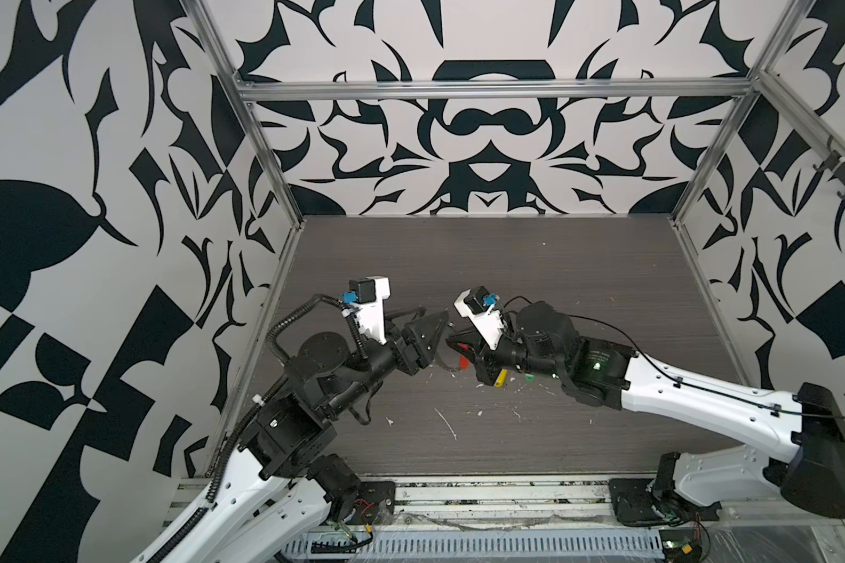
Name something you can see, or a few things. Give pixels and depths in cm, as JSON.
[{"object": "aluminium base rail", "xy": [426, 504], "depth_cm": 76.3}, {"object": "white slotted cable duct", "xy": [627, 542], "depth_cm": 71.6}]
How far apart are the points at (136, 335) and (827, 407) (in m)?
0.959
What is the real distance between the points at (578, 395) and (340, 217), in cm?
97.2
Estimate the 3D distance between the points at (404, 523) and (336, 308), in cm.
45.9
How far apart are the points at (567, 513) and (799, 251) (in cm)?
70.0
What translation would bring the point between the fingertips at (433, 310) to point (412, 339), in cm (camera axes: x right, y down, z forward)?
-2.4, 3.3, -6.3
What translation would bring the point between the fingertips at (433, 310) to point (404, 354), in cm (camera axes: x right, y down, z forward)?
-3.1, 4.9, -8.9
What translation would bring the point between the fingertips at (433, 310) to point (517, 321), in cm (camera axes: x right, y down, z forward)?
12.0, 0.1, -10.3
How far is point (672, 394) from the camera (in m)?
0.479
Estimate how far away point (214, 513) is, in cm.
43.5
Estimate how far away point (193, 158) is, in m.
0.825
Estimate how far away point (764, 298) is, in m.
0.925
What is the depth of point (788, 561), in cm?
69.1
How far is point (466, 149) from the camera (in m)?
1.104
